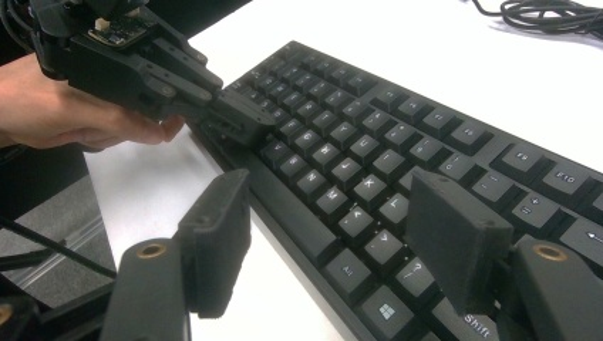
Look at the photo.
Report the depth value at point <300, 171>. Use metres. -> about 0.188 m
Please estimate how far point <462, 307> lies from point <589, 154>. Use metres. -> about 0.153 m
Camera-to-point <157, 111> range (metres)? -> about 0.180 m
